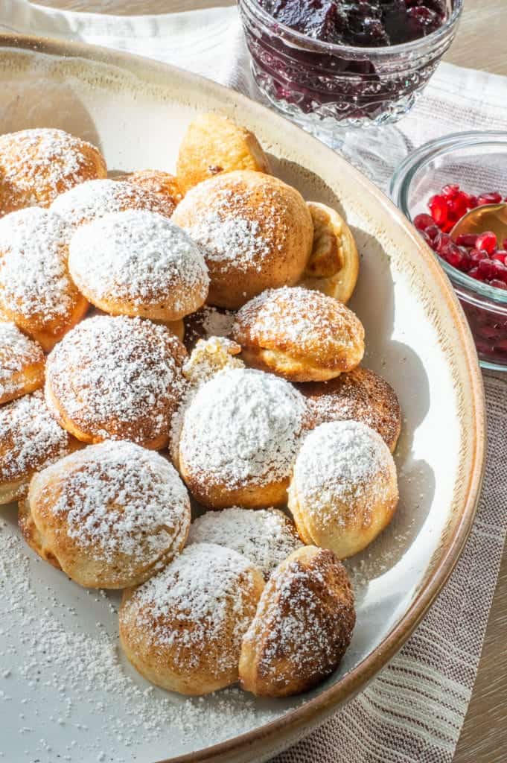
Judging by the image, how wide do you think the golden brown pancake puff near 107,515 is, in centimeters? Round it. 5 centimeters, roughly.
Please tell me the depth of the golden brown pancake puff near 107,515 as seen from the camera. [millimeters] Roughly 336 millimeters from the viewpoint.
